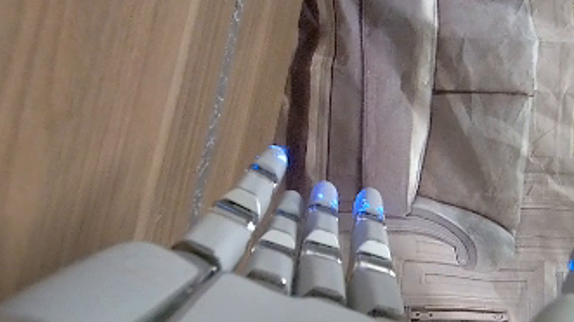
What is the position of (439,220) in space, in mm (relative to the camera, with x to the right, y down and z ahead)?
(231, 83, 550)

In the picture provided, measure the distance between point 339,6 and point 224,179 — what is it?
0.365 m

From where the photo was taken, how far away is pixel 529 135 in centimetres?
52.6

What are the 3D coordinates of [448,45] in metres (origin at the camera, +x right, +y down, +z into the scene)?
(0.246, -0.161, 0.572)

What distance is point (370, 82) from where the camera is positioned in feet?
1.923

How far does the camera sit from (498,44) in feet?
1.797

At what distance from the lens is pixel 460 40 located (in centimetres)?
56.6

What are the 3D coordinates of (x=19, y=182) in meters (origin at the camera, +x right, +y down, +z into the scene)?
(-0.096, 0.009, 0.166)

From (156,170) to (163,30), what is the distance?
0.255ft

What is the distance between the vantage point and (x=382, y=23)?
61.7cm

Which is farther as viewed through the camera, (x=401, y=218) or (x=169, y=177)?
(x=401, y=218)

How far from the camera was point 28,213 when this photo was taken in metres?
0.172

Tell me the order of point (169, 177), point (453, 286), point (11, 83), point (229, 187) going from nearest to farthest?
point (11, 83) → point (169, 177) → point (229, 187) → point (453, 286)

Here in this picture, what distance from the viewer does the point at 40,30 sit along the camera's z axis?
0.545 feet

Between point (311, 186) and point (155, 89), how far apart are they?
1.119 feet

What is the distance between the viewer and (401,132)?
57.5 centimetres

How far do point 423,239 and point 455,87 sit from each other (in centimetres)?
22.1

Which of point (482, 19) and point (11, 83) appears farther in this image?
point (482, 19)

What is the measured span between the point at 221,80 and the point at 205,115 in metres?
0.036

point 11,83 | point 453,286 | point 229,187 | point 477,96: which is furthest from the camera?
point 477,96

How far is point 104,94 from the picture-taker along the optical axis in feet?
0.679

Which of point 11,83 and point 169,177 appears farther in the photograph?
point 169,177

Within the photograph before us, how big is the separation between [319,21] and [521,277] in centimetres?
49.1
